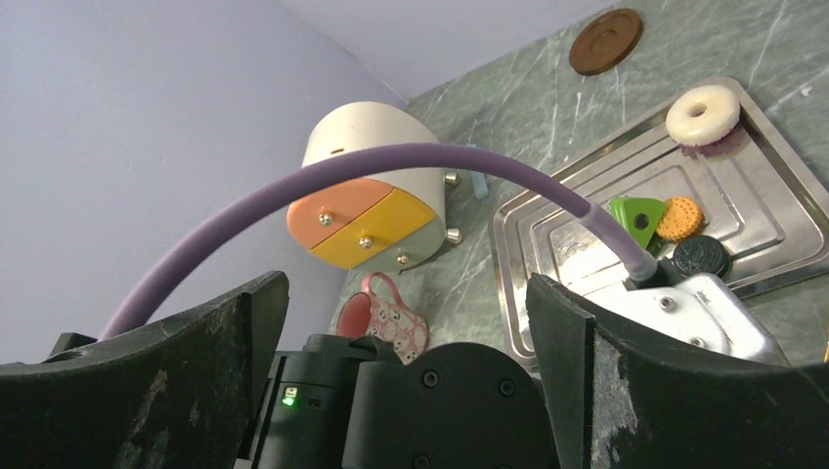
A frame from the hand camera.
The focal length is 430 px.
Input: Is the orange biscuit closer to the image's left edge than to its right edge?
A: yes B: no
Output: B
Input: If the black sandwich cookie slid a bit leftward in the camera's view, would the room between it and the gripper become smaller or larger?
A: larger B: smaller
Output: B
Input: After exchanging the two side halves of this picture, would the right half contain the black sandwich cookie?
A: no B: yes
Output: A
